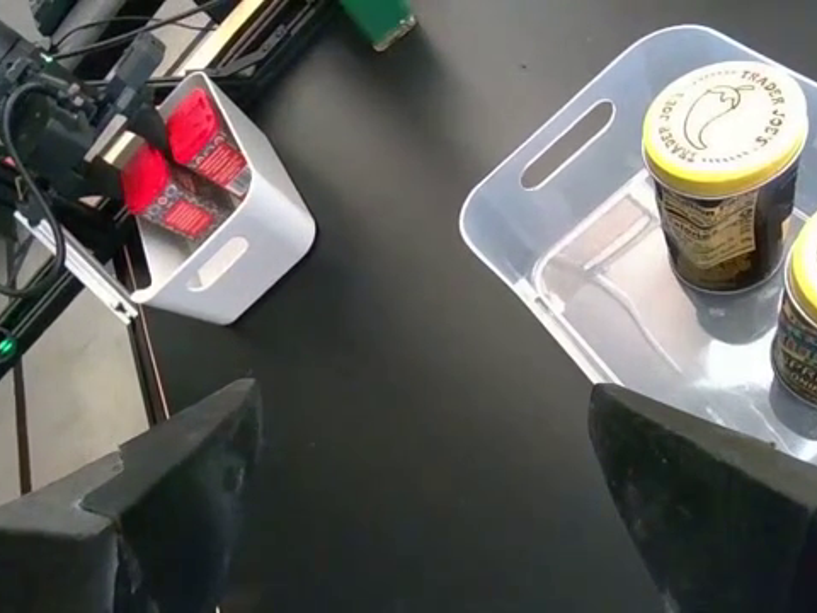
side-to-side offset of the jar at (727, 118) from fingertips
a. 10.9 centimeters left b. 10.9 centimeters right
b. 10.9 centimeters right

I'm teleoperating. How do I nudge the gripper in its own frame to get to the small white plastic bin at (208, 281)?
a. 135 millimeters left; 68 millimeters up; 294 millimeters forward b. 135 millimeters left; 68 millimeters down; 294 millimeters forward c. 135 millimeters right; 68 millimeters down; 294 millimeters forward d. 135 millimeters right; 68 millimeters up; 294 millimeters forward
b. 135 millimeters left; 68 millimeters down; 294 millimeters forward

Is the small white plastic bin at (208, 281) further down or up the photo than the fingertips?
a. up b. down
a. up

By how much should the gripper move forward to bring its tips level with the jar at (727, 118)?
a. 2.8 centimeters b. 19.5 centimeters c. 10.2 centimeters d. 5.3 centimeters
c. 10.2 centimeters

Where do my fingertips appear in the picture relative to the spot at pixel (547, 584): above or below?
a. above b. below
a. above

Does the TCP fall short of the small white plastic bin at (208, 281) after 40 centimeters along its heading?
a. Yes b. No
b. No

